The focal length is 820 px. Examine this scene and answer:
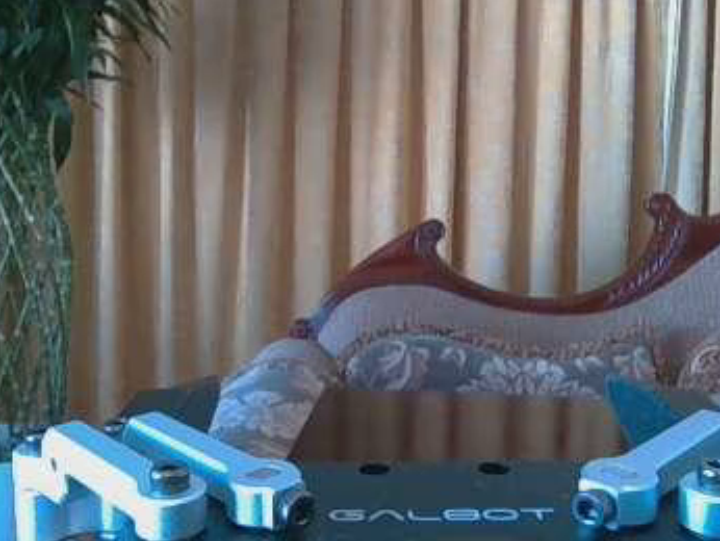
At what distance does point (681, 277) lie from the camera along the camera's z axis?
1.975 m

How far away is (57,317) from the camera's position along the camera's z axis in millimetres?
2051

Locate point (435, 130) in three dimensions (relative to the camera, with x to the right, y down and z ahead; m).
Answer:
(0.236, -0.437, 2.515)

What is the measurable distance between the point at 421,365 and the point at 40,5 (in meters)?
1.181

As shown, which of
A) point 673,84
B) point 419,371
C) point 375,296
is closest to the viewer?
point 419,371

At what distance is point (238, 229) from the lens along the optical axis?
264.7 cm

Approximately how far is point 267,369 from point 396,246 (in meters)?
0.487

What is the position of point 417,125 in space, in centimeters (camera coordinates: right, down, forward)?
(17.9, -45.3, 253.2)

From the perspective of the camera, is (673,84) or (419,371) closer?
(419,371)

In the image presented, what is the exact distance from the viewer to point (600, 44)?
2.426 meters

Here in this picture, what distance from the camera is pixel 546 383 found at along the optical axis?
5.790ft

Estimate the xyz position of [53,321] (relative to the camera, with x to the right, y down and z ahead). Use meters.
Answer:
(-0.757, 0.123, 2.048)

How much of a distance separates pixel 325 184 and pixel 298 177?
3.50 inches

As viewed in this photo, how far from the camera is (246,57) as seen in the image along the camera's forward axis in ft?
8.359

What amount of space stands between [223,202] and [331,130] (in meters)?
0.419

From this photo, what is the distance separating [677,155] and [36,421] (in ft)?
6.273

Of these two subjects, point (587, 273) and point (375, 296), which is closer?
point (375, 296)

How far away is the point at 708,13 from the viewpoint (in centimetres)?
240.3

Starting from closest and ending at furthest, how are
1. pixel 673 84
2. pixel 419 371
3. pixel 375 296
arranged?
pixel 419 371 → pixel 375 296 → pixel 673 84

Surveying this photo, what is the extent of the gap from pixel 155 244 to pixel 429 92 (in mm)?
1000

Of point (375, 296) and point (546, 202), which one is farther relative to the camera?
point (546, 202)

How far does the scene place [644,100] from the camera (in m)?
2.437

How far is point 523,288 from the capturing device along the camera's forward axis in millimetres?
2549
